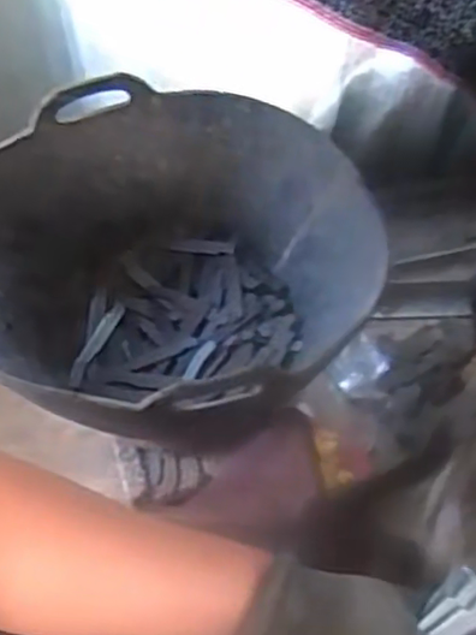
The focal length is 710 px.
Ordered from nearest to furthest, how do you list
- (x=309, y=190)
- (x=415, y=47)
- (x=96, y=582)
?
(x=96, y=582) < (x=309, y=190) < (x=415, y=47)

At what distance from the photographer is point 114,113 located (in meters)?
0.778

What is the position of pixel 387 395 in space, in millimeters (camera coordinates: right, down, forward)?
(267, 139, 1238)

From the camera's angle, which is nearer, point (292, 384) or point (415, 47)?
point (292, 384)

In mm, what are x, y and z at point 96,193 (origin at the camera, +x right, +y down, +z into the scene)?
(-160, -139, 832)

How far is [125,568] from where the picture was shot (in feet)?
1.205

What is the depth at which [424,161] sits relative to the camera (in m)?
1.421

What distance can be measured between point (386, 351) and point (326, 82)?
47.2cm

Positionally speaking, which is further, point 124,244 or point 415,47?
point 415,47

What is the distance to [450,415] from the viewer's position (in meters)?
1.213

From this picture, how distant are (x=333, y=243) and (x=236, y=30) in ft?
1.544

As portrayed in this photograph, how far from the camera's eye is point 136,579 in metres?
0.368

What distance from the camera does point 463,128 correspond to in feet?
4.272

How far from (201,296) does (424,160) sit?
0.756 meters

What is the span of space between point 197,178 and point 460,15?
464 millimetres

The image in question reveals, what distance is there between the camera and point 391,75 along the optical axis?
1.174 metres

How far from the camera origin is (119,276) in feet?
2.913

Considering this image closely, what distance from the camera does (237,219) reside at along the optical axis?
91.0 centimetres

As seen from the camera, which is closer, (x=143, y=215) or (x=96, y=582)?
(x=96, y=582)

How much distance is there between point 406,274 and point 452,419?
11.52 inches

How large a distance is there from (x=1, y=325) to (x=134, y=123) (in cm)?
25.9

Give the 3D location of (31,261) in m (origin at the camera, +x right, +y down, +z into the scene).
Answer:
(-0.230, -0.060, 0.817)

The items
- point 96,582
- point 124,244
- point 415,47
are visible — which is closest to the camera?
point 96,582
